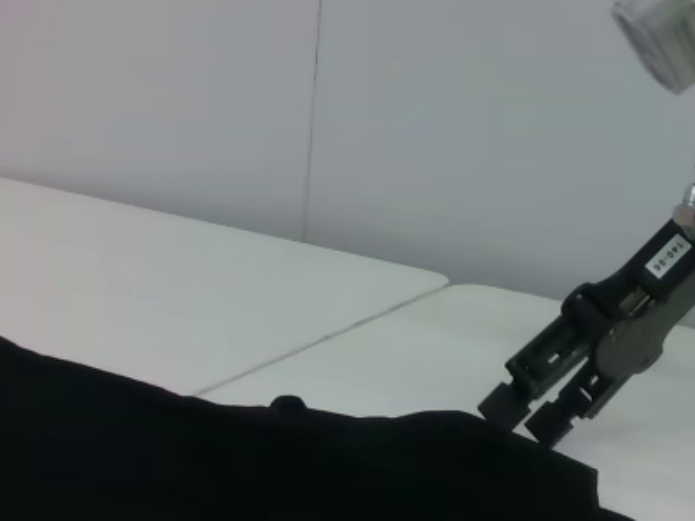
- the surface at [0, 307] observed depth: 29 inches
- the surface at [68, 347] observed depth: 26 inches
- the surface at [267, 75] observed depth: 39 inches
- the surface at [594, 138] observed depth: 34 inches
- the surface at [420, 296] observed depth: 34 inches
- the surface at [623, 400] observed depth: 26 inches
